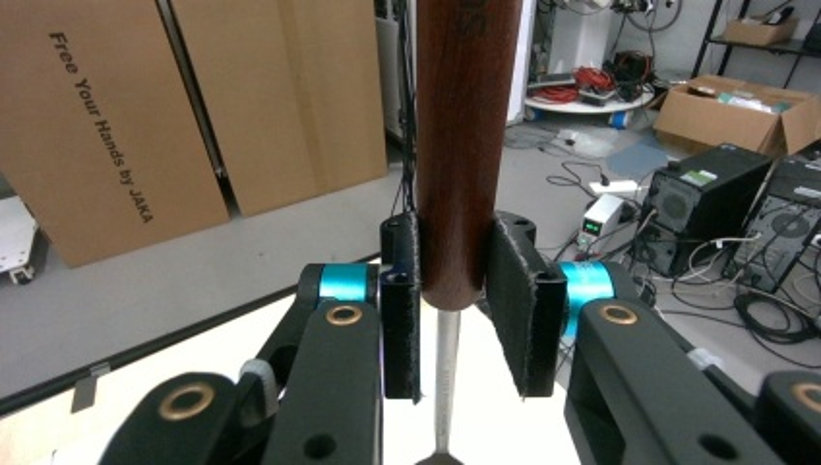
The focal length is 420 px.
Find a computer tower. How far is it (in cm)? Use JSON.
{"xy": [785, 217], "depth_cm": 124.2}
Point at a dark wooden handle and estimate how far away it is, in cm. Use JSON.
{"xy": [465, 28], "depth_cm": 7.3}
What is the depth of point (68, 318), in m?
1.45
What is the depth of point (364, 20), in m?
1.75
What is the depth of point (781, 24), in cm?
213.0
